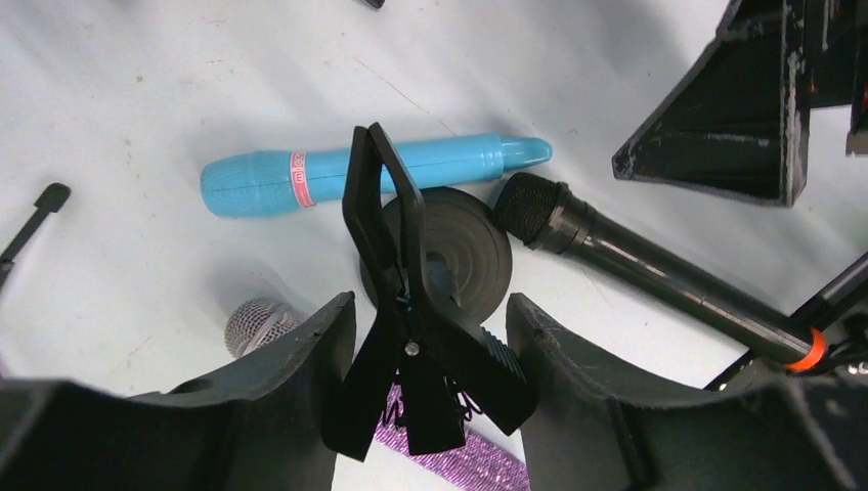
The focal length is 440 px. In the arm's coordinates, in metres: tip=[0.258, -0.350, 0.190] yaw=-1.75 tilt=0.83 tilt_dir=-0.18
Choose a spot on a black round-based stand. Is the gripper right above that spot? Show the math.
Black round-based stand: at (468, 244)
Going straight down, the gripper lands at: (432, 302)
Offset right in the picture: about 0.021 m
Offset up in the picture: about 0.013 m
Picture right, in the arm's axes = (cos(yaw), sin(yaw)) = (cos(-1.75), sin(-1.75)) = (-0.178, -0.984)
Picture up, in the arm's axes = (-sin(yaw), cos(yaw)) = (0.984, -0.178)
Move = offset right * picture right + offset up * picture up = 0.021 * (-0.178, -0.984) + 0.013 * (0.984, -0.178) = (0.009, -0.023) m
Target = tip + move = (0.258, -0.350) + (0.009, -0.023) = (0.267, -0.373) m
Distance to move = sqrt(0.009^2 + (-0.023)^2) = 0.025 m
Lined up (within 0.02 m)? 0.025 >= 0.02, so no
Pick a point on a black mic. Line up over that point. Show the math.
Black mic: at (540, 214)
Going straight down, the gripper lands at: (432, 302)
Offset right in the picture: about 0.066 m
Offset up in the picture: about 0.033 m
Picture right, in the arm's axes = (cos(yaw), sin(yaw)) = (cos(-1.75), sin(-1.75)) = (-0.178, -0.984)
Picture up, in the arm's axes = (-sin(yaw), cos(yaw)) = (0.984, -0.178)
Move = offset right * picture right + offset up * picture up = 0.066 * (-0.178, -0.984) + 0.033 * (0.984, -0.178) = (0.021, -0.071) m
Target = tip + move = (0.258, -0.350) + (0.021, -0.071) = (0.279, -0.421) m
Distance to move = sqrt(0.021^2 + (-0.071)^2) = 0.074 m
Lined up before the move (within 0.02 m)? 0.074 >= 0.02, so no
